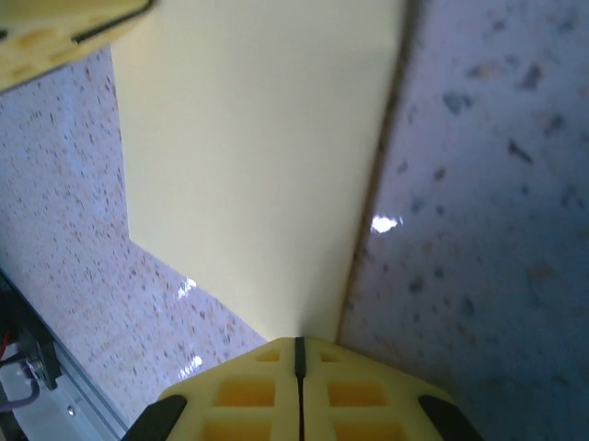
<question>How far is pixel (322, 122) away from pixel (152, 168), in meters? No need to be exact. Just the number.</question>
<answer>0.07</answer>
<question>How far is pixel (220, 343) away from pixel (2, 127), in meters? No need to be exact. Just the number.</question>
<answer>0.19</answer>
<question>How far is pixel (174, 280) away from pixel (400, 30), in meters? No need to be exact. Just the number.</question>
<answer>0.11</answer>
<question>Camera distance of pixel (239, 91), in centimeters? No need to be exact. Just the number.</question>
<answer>8</answer>
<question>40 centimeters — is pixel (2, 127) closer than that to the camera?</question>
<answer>Yes.</answer>
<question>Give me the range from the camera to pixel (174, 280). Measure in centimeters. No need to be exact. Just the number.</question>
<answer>13</answer>
